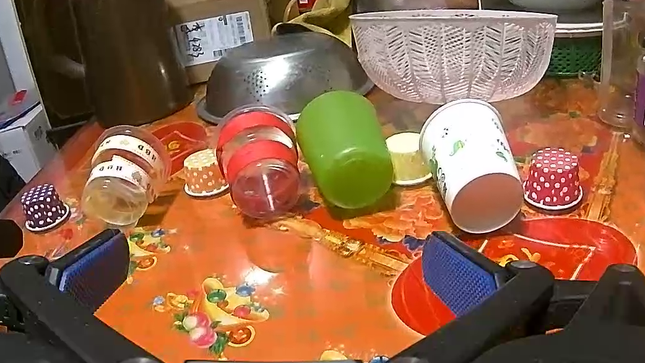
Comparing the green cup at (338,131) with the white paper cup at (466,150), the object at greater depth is the green cup.
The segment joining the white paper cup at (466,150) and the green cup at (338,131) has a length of 9.7 cm.
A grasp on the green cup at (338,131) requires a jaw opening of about 5.9 cm.
